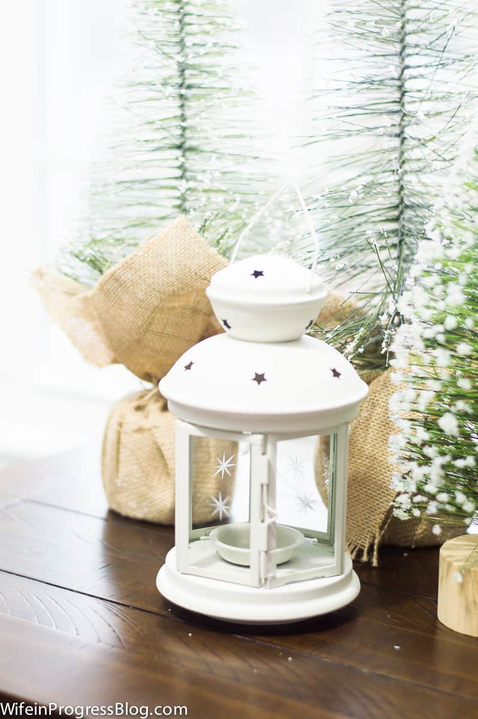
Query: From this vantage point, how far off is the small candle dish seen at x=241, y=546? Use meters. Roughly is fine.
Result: roughly 0.83 m
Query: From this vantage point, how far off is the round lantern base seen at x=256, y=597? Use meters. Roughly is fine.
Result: roughly 0.78 m
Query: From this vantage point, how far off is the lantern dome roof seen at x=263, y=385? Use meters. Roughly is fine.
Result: roughly 0.76 m
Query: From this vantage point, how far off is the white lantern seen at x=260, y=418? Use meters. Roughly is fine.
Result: roughly 0.76 m
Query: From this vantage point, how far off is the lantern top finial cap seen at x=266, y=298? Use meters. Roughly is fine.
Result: roughly 0.77 m
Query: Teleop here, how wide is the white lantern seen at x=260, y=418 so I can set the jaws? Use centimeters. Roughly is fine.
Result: roughly 10 cm
